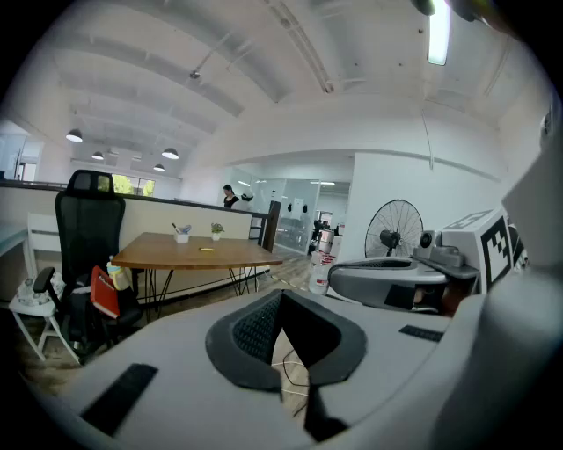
<question>Find the real distance, not the image one, between the standing fan at pixel <393, 230> and point <327, 183>. [m]
Answer 'not visible' if you can't see it.</question>
<answer>2.88 m</answer>
